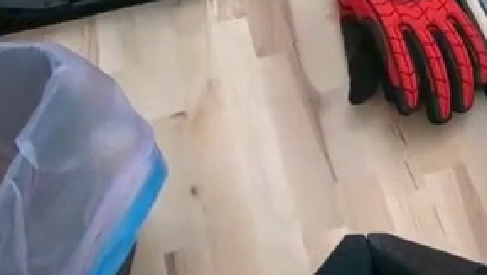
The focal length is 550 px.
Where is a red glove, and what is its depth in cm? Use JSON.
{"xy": [413, 12], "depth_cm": 56.5}
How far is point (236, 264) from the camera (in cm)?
51.5
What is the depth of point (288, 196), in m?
0.55
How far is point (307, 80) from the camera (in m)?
0.61
